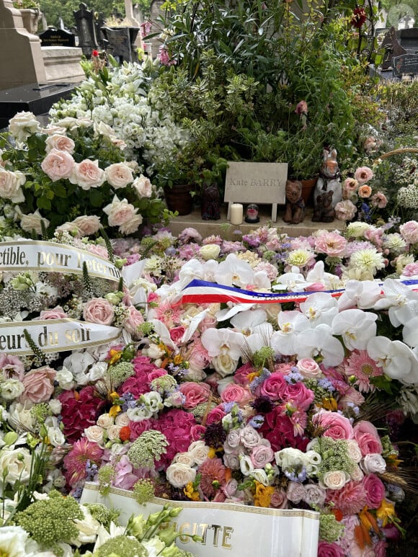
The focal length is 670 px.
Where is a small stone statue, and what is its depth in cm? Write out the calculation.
Location: (294, 202)
Endpoints: (294, 180), (294, 223)
Apparent span = 223 - 180 = 43 px
Real span ≈ 15.6 cm
Distance from the camera = focal length * real span / apparent span = 670 * 15.6 / 43 = 243.1 cm
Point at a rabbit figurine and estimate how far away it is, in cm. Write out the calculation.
Location: (328, 178)
Endpoints: (330, 150), (332, 207)
Apparent span = sqrt((332 - 330)^2 + (207 - 150)^2) = 57 px
Real span ≈ 20.2 cm
Distance from the camera = focal length * real span / apparent span = 670 * 20.2 / 57 = 237.4 cm
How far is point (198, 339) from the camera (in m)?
1.74
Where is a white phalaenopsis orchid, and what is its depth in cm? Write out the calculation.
Location: (319, 346)
Endpoints: (295, 338), (343, 354)
Apparent span = sqrt((343 - 295)^2 + (354 - 338)^2) = 51 px
Real span ≈ 11.8 cm
Distance from the camera = focal length * real span / apparent span = 670 * 11.8 / 51 = 155.0 cm
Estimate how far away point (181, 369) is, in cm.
167.3
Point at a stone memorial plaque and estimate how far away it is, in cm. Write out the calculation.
Location: (256, 184)
Endpoints: (225, 183), (285, 185)
Apparent span = sqrt((285 - 225)^2 + (185 - 183)^2) = 60 px
Real span ≈ 22.2 cm
Distance from the camera = focal length * real span / apparent span = 670 * 22.2 / 60 = 247.9 cm
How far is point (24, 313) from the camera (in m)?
1.80
